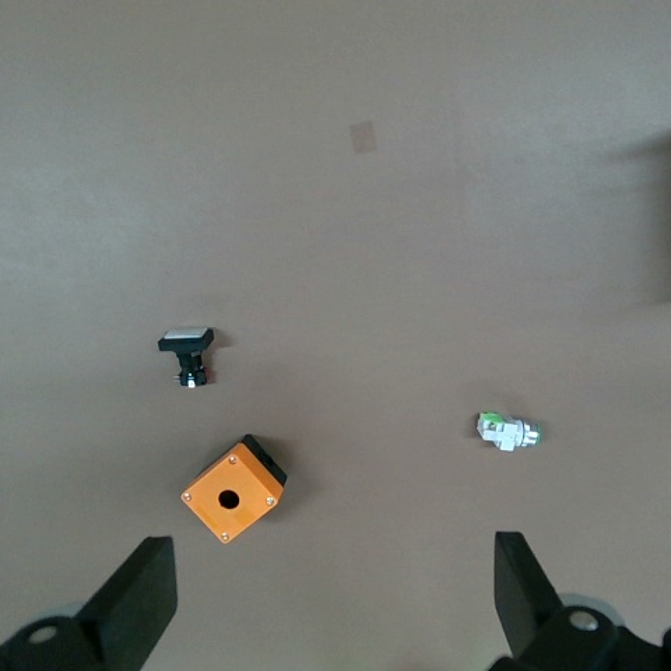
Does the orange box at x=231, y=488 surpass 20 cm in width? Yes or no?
no
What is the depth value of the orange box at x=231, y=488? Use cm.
55.7
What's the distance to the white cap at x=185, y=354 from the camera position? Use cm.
57.2
